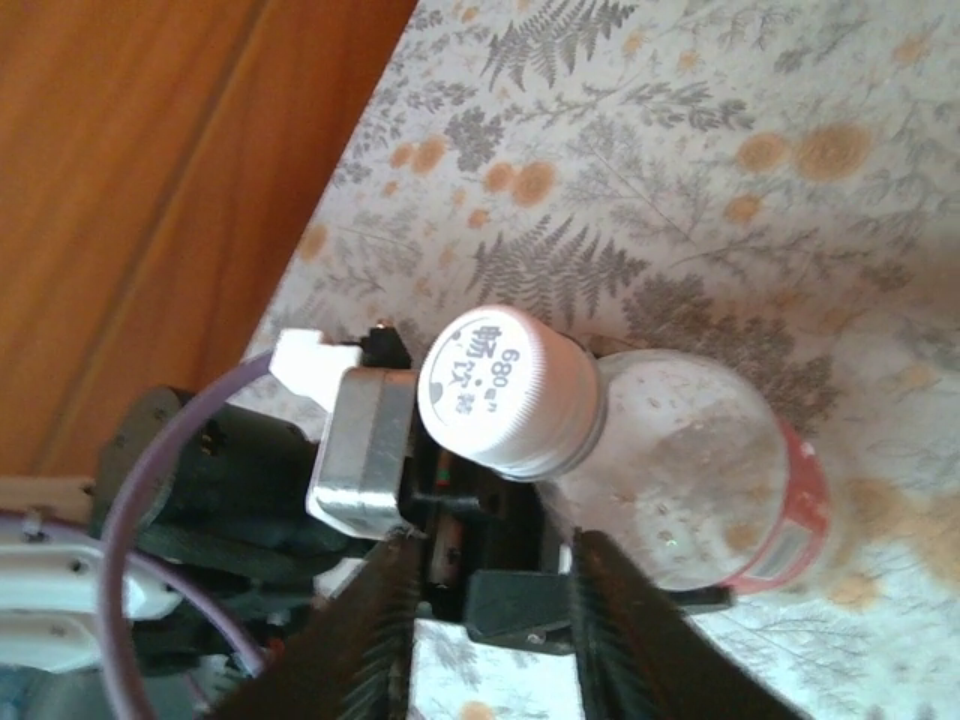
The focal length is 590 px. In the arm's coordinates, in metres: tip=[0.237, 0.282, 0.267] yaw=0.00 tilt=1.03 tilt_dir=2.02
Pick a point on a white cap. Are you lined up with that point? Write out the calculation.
White cap: pixel (507, 390)
Spot straight below the gripper: (703, 585)
Error right in the image ≈ 0.005 m, ignoring height (the point only appears left of the landing spot because of the viewpoint)
Error up in the image ≈ 0.028 m
Image right, in the arm's axes = (cos(yaw), sin(yaw)) = (cos(0.00), sin(0.00)) = (1.000, 0.000)
Image up, in the arm's axes = (-sin(yaw), cos(yaw)) = (0.000, 1.000)
Move = error right × image right + error up × image up = 0.005 × (1.000, 0.000) + 0.028 × (0.000, 1.000) = (0.005, 0.028) m
Goal = tip + move = (0.237, 0.282) + (0.005, 0.028) = (0.242, 0.310) m
Distance to move = √(0.005² + 0.028²) = 0.028 m
Lined up (within 0.02 m)? 0.028 ≥ 0.02, so no
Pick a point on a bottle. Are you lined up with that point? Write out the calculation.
Bottle: pixel (654, 449)
Spot straight below the gripper: (703, 585)
Error right in the image ≈ 0.009 m, ignoring height (the point only appears left of the landing spot because of the viewpoint)
Error up in the image ≈ 0.029 m
Image right, in the arm's axes = (cos(yaw), sin(yaw)) = (cos(0.00), sin(0.00)) = (1.000, 0.000)
Image up, in the arm's axes = (-sin(yaw), cos(yaw)) = (0.000, 1.000)
Move = error right × image right + error up × image up = 0.009 × (1.000, 0.000) + 0.029 × (0.000, 1.000) = (0.009, 0.029) m
Goal = tip + move = (0.237, 0.282) + (0.009, 0.029) = (0.246, 0.311) m
Distance to move = √(0.009² + 0.029²) = 0.030 m
Lined up (within 0.02 m)? 0.030 ≥ 0.02, so no
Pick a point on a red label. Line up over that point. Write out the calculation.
Red label: pixel (791, 548)
Spot straight below the gripper: (703, 585)
Error right in the image ≈ 0.024 m
Error up in the image ≈ 0.010 m
Image right, in the arm's axes = (cos(yaw), sin(yaw)) = (cos(0.00), sin(0.00)) = (1.000, 0.000)
Image up, in the arm's axes = (-sin(yaw), cos(yaw)) = (0.000, 1.000)
Move = error right × image right + error up × image up = 0.024 × (1.000, 0.000) + 0.010 × (0.000, 1.000) = (0.024, 0.010) m
Goal = tip + move = (0.237, 0.282) + (0.024, 0.010) = (0.261, 0.292) m
Distance to move = √(0.024² + 0.010²) = 0.026 m
Already lined up (within 0.02 m)? 0.026 ≥ 0.02, so no
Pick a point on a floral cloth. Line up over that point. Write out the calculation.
Floral cloth: pixel (714, 179)
Spot straight below the gripper: (703, 585)
Error right in the image ≈ 0.002 m
Error up in the image ≈ 0.253 m
Image right, in the arm's axes = (cos(yaw), sin(yaw)) = (cos(0.00), sin(0.00)) = (1.000, 0.000)
Image up, in the arm's axes = (-sin(yaw), cos(yaw)) = (0.000, 1.000)
Move = error right × image right + error up × image up = 0.002 × (1.000, 0.000) + 0.253 × (0.000, 1.000) = (0.002, 0.253) m
Goal = tip + move = (0.237, 0.282) + (0.002, 0.253) = (0.239, 0.535) m
Distance to move = √(0.002² + 0.253²) = 0.253 m
Already lined up (within 0.02 m)? 0.253 ≥ 0.02, so no
